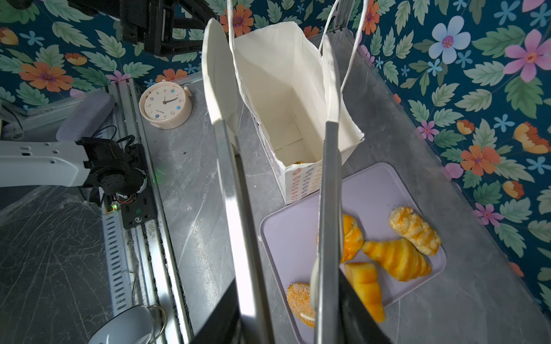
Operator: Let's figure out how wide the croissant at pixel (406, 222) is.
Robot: 5.3 cm.
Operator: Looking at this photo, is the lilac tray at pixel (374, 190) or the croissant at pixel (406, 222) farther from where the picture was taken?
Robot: The lilac tray.
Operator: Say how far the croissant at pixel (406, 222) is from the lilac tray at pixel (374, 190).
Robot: 10.0 cm.
